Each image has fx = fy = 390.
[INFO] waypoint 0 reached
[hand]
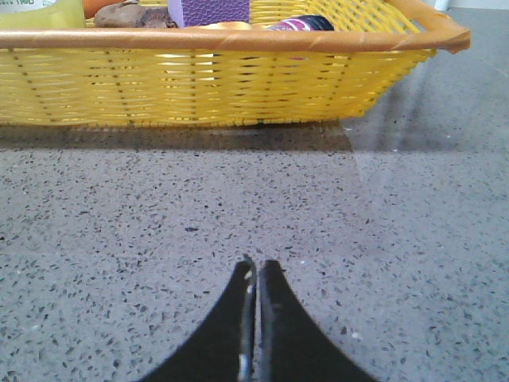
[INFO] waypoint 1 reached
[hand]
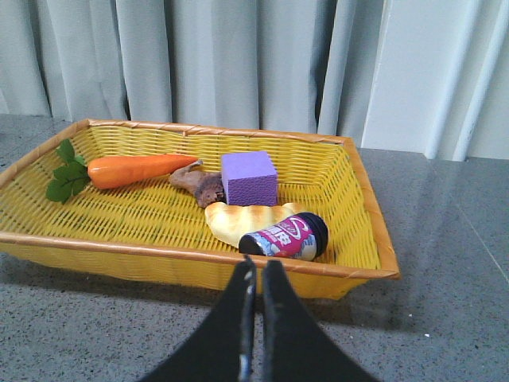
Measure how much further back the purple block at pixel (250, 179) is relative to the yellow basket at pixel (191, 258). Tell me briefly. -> Around 5.6 inches deeper.
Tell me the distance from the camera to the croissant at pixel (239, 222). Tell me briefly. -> 16.1 inches.
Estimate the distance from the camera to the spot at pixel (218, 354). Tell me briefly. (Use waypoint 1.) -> 2.7 inches, roughly.
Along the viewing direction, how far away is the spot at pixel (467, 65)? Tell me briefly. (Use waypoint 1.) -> 24.5 inches, roughly.
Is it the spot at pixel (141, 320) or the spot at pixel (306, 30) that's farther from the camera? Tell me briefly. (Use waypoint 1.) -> The more distant is the spot at pixel (306, 30).
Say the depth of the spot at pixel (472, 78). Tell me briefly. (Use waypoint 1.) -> Roughly 24.8 inches from the viewpoint.
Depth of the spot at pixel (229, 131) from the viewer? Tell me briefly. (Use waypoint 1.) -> It's roughly 21.9 inches from the lens.
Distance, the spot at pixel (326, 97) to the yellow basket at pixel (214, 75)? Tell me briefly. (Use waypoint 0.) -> Around 2.7 inches, point to point.
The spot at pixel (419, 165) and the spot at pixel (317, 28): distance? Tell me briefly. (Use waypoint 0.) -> ~4.5 inches
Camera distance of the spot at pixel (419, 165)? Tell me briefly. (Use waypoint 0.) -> Estimated at 9.7 inches.
